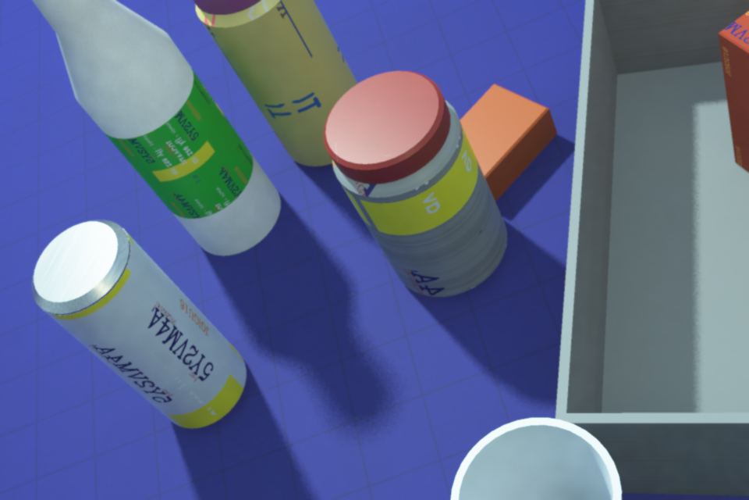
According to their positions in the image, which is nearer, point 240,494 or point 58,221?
point 240,494

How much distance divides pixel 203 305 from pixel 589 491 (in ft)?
0.915

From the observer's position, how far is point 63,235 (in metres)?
0.504

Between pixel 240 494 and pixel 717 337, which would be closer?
pixel 717 337

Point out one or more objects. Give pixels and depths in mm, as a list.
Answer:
- block (506,135): 589 mm

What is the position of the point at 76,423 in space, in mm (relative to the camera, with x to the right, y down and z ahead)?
(-175, 102, 613)

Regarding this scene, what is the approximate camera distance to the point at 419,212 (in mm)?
504

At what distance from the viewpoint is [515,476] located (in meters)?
0.441

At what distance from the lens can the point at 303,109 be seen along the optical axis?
0.612 meters

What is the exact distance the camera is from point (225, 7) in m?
0.552

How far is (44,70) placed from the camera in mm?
830

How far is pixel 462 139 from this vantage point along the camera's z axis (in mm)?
504

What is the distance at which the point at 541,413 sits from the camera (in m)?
0.512

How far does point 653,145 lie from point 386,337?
7.13 inches

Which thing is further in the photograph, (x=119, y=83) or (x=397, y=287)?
(x=397, y=287)

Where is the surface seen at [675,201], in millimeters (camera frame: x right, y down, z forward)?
(159, -26, 550)

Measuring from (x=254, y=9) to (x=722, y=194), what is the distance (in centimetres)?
26.5

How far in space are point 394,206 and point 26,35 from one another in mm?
500
